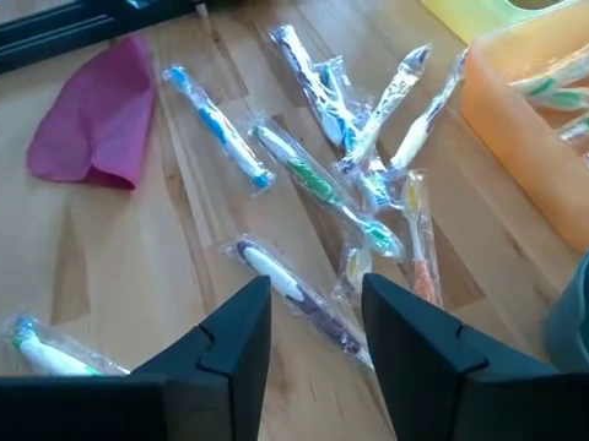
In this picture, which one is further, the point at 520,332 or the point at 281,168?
the point at 281,168

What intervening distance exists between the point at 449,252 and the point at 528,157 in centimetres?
8.9

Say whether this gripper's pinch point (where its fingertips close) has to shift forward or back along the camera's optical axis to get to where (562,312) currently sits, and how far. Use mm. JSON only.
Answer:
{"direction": "forward", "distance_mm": 114}

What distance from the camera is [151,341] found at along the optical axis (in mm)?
276

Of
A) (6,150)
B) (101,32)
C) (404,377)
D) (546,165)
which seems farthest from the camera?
(101,32)

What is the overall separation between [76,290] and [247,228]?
0.462 ft

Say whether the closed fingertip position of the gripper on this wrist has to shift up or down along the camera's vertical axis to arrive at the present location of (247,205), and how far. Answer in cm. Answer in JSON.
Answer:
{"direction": "up", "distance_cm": 3.1}

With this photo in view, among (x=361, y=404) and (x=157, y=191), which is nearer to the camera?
(x=361, y=404)

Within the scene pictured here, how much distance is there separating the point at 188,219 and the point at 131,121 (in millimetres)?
126

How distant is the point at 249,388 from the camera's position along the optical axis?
0.073 meters

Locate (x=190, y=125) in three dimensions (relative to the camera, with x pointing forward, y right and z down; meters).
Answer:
(0.385, -0.101, -0.093)

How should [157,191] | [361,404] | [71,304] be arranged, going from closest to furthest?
[361,404]
[71,304]
[157,191]

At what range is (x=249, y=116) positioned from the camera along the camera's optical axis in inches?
15.08

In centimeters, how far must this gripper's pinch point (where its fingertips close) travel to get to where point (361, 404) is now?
16.7

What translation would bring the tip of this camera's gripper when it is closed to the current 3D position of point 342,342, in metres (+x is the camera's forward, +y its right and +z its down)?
(0.153, 0.024, 0.062)

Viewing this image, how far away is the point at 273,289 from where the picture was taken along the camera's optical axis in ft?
0.945

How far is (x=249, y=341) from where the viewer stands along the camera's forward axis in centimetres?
7.0

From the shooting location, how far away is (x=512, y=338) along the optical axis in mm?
256

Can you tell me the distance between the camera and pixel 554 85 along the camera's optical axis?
0.349 metres

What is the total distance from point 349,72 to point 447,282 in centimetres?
23.5

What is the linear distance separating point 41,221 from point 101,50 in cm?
23.6

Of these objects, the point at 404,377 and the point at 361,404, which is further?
the point at 361,404

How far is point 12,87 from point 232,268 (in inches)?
14.41

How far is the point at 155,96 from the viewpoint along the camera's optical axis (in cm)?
41.0

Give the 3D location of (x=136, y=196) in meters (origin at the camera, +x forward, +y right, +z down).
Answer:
(0.346, -0.139, -0.021)

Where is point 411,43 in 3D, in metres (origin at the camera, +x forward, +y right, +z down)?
(0.415, 0.122, -0.185)

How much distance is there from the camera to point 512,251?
0.941 feet
